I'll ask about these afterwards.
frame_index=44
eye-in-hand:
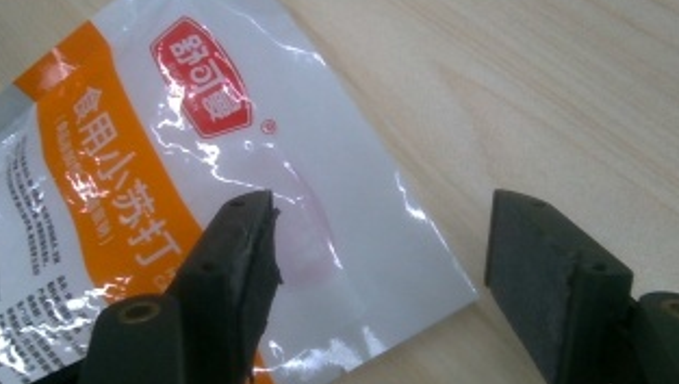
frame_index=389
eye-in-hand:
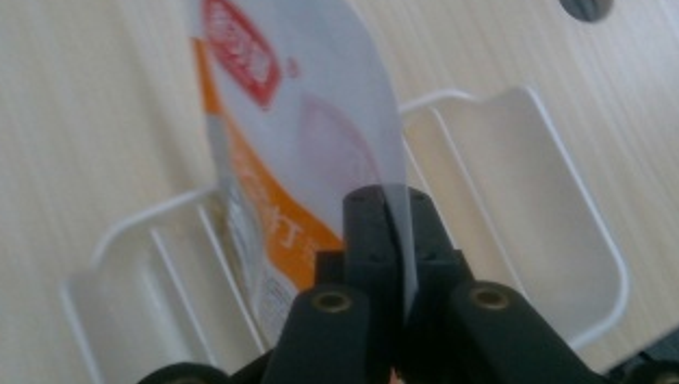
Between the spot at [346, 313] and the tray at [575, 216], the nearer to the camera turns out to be the spot at [346, 313].
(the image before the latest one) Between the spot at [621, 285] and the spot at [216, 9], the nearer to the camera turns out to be the spot at [621, 285].
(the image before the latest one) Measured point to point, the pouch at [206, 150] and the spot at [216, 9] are 0.053m apart.
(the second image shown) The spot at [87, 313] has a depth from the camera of 0.270m.
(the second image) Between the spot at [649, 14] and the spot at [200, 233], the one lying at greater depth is the spot at [649, 14].
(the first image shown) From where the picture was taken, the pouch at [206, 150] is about 0.152m away.
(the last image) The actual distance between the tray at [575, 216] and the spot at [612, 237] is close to 0.038m.
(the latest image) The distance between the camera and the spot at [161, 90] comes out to 0.295m.
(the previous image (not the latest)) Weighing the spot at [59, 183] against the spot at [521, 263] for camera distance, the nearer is the spot at [521, 263].
